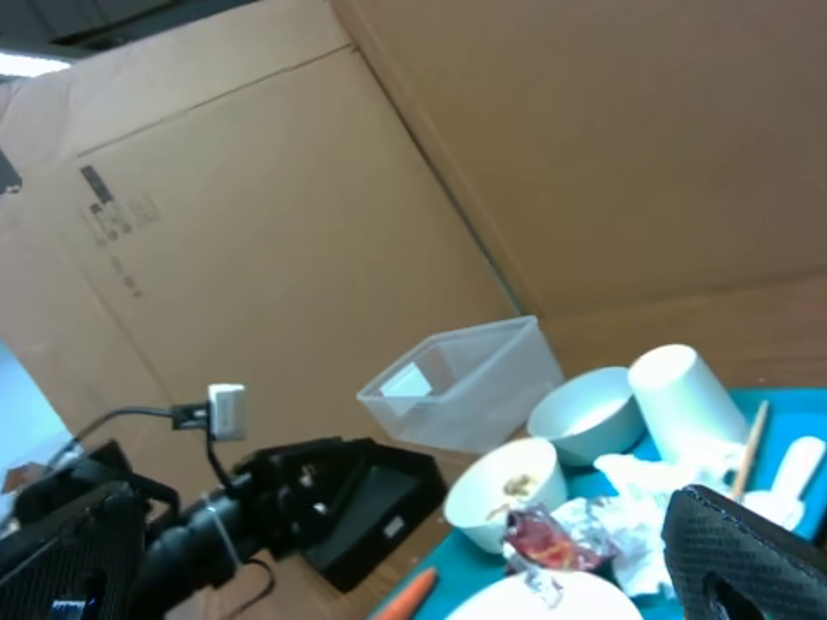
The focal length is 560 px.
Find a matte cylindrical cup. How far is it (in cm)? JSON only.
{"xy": [696, 424], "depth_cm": 43.4}
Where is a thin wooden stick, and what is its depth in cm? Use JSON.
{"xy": [762, 412], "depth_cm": 44.3}
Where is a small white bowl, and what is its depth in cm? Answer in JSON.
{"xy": [524, 457], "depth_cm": 56.2}
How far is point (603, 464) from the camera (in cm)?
42.3
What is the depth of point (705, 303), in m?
0.722
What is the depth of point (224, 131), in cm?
94.9
